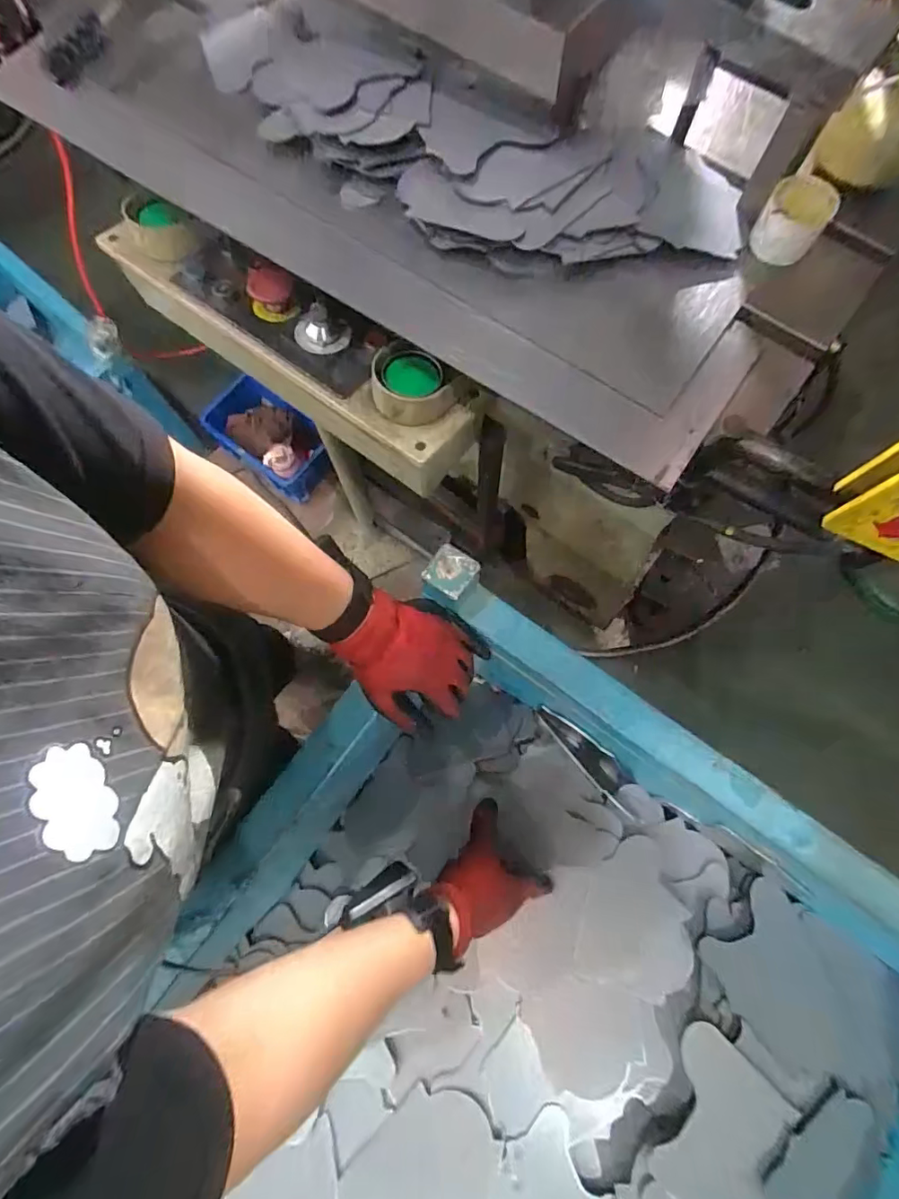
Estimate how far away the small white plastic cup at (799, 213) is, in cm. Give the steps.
Endpoints: (818, 176), (766, 264)
True size ~ 11.1 cm
Apparent size = sqrt((818 - 766)**2 + (264 - 176)**2) = 102 px
Focal length ~ 510 px
Distance = focal length * true size / apparent size = 510 * 11.1 / 102 = 55.5 cm
